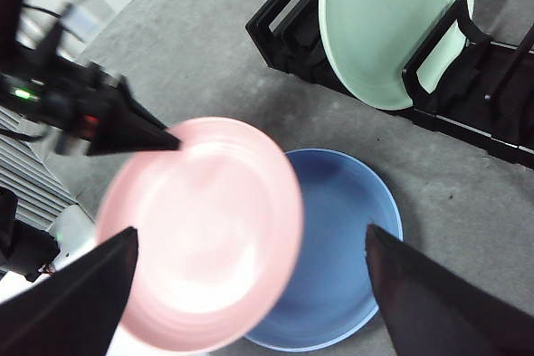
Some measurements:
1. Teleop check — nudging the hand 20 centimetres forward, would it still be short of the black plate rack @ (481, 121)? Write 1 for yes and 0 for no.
1
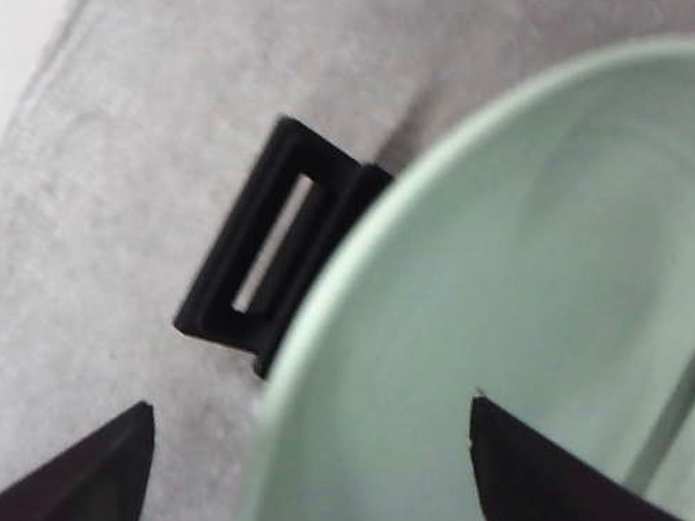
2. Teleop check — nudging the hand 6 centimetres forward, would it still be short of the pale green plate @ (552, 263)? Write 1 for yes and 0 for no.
0
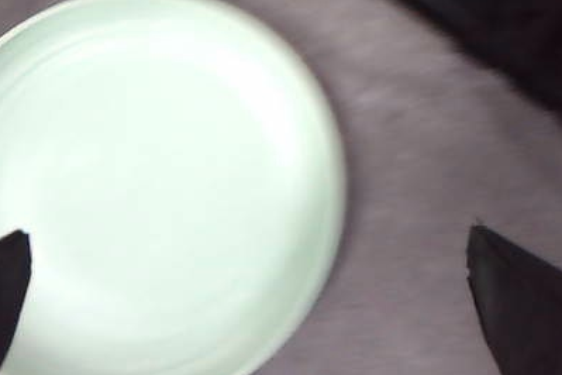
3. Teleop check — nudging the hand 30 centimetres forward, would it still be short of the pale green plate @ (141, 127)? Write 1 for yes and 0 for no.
0
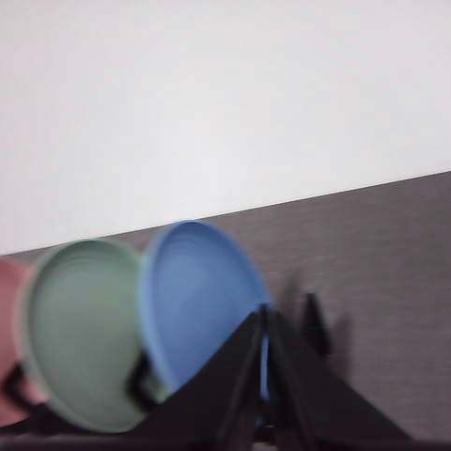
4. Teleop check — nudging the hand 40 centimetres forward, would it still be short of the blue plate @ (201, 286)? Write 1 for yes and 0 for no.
0
